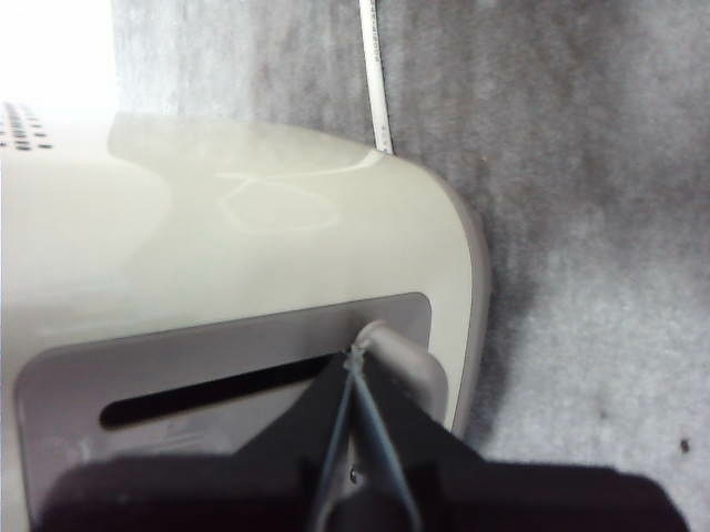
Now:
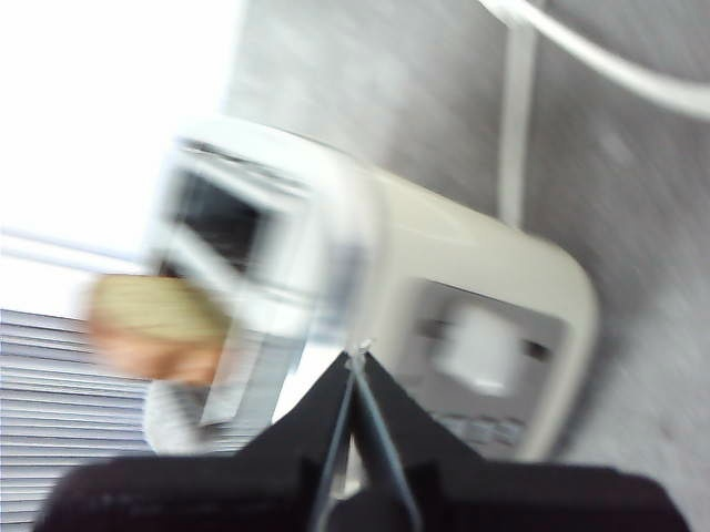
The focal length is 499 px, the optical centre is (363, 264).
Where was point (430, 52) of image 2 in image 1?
out of view
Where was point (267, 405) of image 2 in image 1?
out of view
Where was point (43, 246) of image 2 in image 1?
out of view
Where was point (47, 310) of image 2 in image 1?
out of view
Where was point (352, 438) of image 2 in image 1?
on the gripper
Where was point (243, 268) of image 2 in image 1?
out of view
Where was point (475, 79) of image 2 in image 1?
out of view
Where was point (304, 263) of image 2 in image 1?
out of view
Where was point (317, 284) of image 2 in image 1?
out of view
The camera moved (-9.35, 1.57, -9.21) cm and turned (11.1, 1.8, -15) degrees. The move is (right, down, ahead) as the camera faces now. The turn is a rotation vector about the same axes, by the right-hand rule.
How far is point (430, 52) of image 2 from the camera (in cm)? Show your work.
In image 1: out of view, so can't triangulate
Depth ≈ 44.2 cm
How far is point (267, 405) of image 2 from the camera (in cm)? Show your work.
In image 1: out of view, so can't triangulate
Depth ≈ 19.0 cm
